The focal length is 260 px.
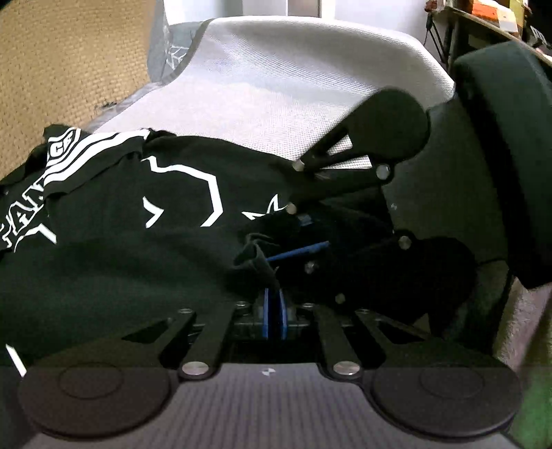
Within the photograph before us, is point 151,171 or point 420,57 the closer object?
point 151,171

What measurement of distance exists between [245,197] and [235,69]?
14.17 inches

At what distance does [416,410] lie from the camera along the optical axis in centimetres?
4.0

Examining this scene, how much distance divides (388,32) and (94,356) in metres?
0.600

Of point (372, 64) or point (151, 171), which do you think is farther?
point (372, 64)

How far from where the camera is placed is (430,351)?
6.1cm

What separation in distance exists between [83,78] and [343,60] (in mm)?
508

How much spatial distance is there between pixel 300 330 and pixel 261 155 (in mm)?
203

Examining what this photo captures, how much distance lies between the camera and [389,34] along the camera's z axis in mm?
357

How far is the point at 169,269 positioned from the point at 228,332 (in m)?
0.100

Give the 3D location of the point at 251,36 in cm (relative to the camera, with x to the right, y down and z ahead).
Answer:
(-5.7, -41.2, 42.2)

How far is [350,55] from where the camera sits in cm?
39.4

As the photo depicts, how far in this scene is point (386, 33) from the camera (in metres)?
0.358

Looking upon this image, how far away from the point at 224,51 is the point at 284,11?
388 mm

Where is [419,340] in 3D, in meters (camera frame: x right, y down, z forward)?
(0.046, 0.035, 0.069)

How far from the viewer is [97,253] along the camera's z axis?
6.14 inches

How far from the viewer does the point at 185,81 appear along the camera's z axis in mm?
429

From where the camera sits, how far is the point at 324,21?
38.3 cm

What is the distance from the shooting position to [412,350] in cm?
6.3

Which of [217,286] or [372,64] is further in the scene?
[372,64]

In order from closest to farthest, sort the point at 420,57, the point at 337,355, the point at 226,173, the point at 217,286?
the point at 337,355 < the point at 217,286 < the point at 226,173 < the point at 420,57

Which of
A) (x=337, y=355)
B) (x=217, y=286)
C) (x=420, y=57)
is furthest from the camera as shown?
(x=420, y=57)

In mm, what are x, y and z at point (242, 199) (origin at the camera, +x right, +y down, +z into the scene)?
(-33, -30, 231)
